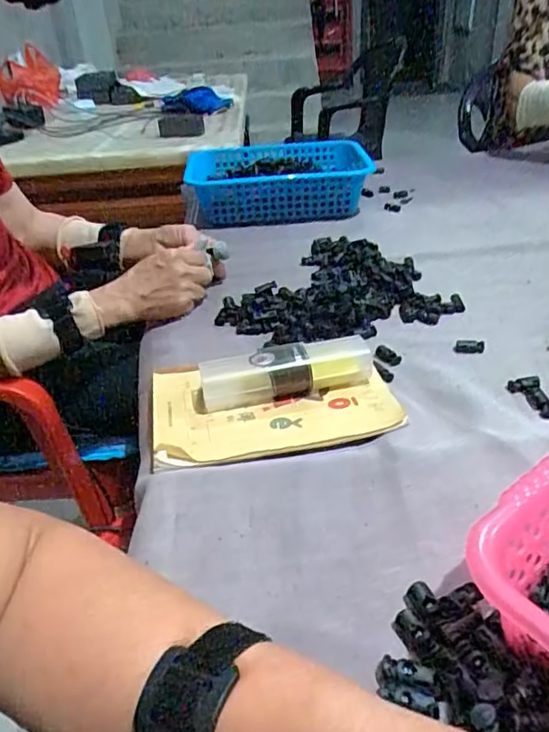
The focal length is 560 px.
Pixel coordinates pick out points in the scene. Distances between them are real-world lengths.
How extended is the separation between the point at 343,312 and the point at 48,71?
237.0 centimetres

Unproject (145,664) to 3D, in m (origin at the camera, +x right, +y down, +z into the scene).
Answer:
(-0.054, 0.125, 0.235)

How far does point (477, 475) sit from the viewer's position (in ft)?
1.35

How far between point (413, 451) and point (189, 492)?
0.17 metres

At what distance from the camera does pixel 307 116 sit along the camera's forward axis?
7.030ft

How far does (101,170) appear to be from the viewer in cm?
158.0

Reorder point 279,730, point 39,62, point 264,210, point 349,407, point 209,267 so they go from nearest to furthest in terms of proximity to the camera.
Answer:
point 279,730 → point 349,407 → point 209,267 → point 264,210 → point 39,62

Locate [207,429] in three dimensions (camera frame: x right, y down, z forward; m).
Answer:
(-0.057, 0.055, 0.479)

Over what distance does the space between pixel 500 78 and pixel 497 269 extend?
2.171ft

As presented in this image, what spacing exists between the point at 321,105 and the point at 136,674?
2.21m

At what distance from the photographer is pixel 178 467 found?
0.43 metres

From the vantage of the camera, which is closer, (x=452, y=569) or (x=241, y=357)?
(x=452, y=569)

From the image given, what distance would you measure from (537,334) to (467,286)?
0.13m

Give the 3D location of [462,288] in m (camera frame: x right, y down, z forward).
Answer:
(0.228, -0.094, 0.677)

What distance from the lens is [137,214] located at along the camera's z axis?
1.56m

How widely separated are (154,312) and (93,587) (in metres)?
0.43

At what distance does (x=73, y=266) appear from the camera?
82.0 cm

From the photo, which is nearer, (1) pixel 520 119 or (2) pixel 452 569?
(2) pixel 452 569

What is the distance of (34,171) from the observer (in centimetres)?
161.4

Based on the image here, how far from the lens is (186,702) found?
22.0 cm

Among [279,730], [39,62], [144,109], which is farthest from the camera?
[39,62]

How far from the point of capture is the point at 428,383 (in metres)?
0.53

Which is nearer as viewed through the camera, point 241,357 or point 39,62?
point 241,357
